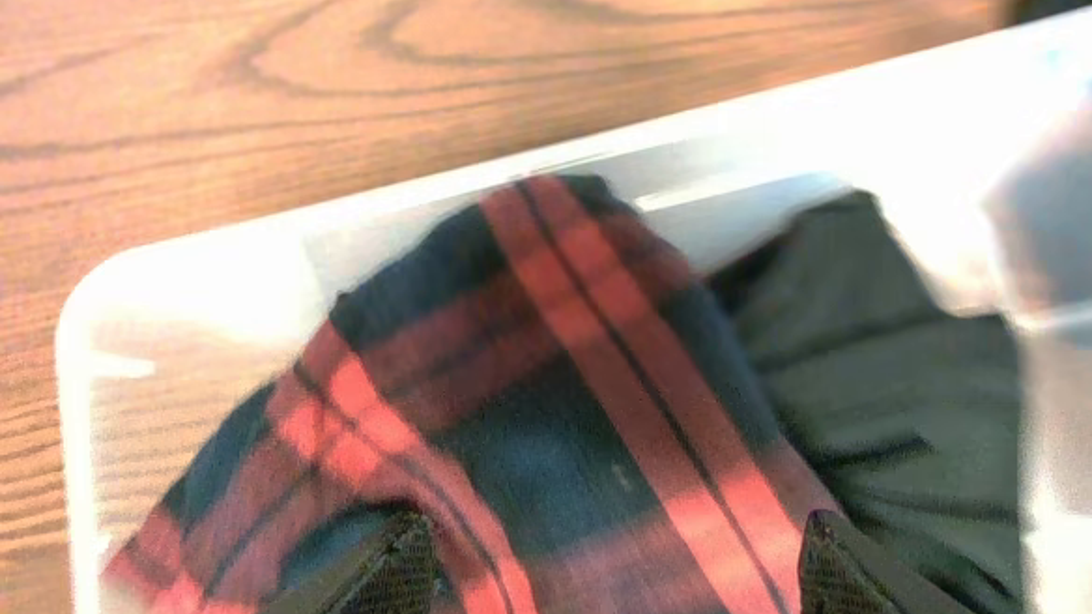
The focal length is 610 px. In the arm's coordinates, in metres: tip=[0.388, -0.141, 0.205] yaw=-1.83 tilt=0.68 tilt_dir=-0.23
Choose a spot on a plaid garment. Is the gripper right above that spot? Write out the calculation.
Plaid garment: at (599, 422)
Spot straight below the gripper: (603, 509)
Error right in the picture ≈ -0.001 m
Error up in the picture ≈ 0.024 m
Picture right, in the arm's axes = (cos(yaw), sin(yaw)) = (cos(-1.83), sin(-1.83)) = (-0.256, -0.967)
Picture up, in the arm's axes = (-sin(yaw), cos(yaw)) = (0.967, -0.256)
Move = error right × picture right + error up × picture up = -0.001 × (-0.256, -0.967) + 0.024 × (0.967, -0.256) = (0.023, -0.005) m
New position = tip + move = (0.388, -0.141) + (0.023, -0.005) = (0.411, -0.146) m
Length of the move = √(0.023² + (-0.005)²) = 0.024 m
Lined up (within 0.02 m)? 0.024 ≥ 0.02, so no
